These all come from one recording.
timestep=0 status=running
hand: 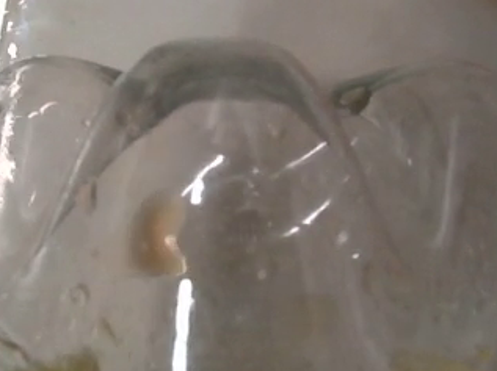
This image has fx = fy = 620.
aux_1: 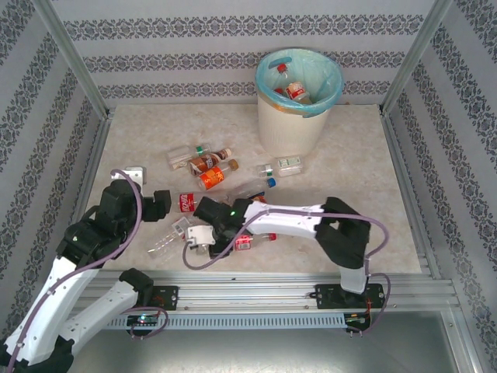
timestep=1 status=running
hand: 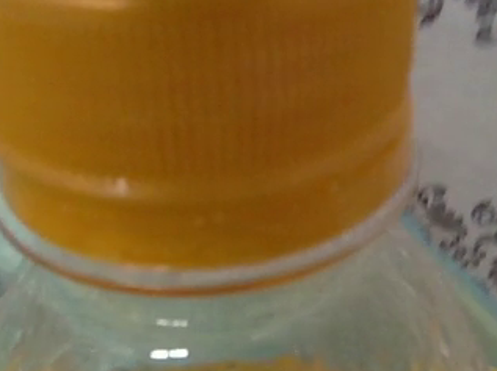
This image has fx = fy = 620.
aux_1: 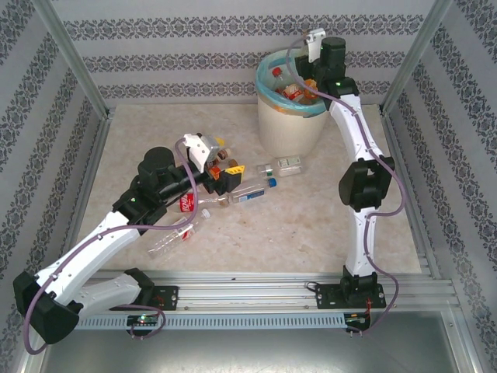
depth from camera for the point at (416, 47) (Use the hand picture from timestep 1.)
About 201 millimeters.
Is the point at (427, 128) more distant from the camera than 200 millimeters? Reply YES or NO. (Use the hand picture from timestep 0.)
NO
